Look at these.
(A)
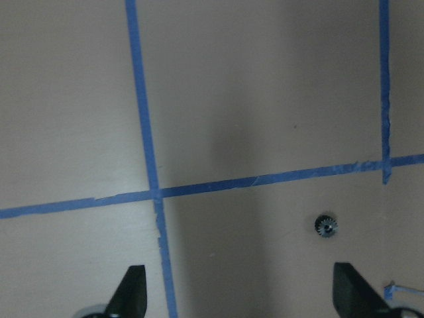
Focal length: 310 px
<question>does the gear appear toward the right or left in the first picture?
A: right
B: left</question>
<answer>A: right</answer>
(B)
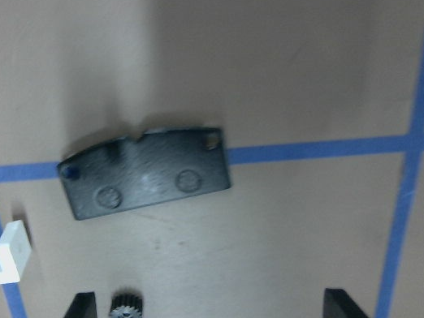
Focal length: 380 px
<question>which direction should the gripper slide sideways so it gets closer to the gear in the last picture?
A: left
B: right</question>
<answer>A: left</answer>
